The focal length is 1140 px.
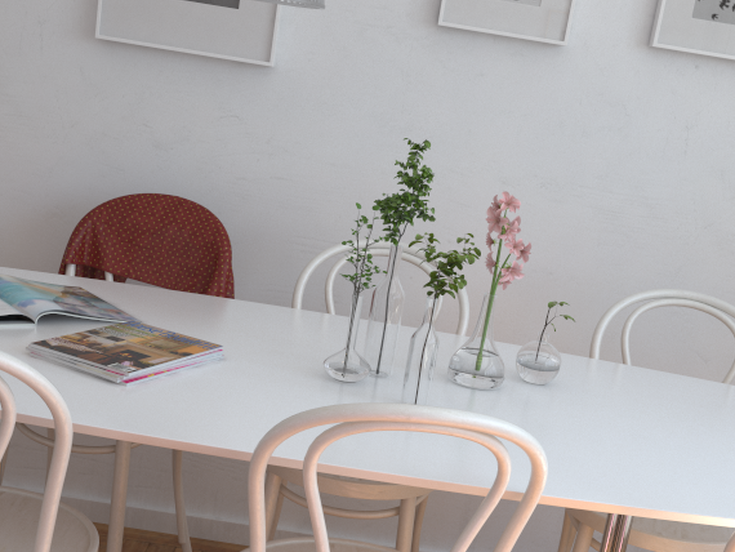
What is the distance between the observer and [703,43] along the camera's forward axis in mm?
2763

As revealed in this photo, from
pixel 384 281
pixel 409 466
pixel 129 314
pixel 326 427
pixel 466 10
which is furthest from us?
pixel 466 10

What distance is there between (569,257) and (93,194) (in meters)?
1.21

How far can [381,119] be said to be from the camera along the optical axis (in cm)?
286

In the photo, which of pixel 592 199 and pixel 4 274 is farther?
pixel 592 199

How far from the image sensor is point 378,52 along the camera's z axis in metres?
2.83

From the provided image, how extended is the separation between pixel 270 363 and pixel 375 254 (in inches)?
26.7

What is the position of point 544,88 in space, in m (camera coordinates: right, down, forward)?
(0.43, -0.46, 2.83)

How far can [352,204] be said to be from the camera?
9.50 feet

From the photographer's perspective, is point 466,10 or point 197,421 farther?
point 466,10

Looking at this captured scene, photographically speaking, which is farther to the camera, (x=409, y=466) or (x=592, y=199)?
(x=592, y=199)

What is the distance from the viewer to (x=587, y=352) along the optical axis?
116 inches

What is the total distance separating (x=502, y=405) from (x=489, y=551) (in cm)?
122

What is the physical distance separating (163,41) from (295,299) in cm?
74

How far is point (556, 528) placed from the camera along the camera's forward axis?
3.04m

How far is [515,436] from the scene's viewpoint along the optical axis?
1405 millimetres

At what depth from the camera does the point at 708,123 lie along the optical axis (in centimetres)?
284

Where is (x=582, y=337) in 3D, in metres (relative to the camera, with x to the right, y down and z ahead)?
(0.55, 0.16, 2.94)

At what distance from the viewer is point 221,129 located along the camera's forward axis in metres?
2.87

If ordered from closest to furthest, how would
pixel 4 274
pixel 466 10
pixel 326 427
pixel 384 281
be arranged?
pixel 326 427
pixel 384 281
pixel 4 274
pixel 466 10

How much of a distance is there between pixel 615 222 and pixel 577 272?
0.52ft

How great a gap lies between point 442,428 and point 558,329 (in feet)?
5.31

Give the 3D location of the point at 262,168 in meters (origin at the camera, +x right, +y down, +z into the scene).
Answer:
(-0.26, -0.27, 2.89)
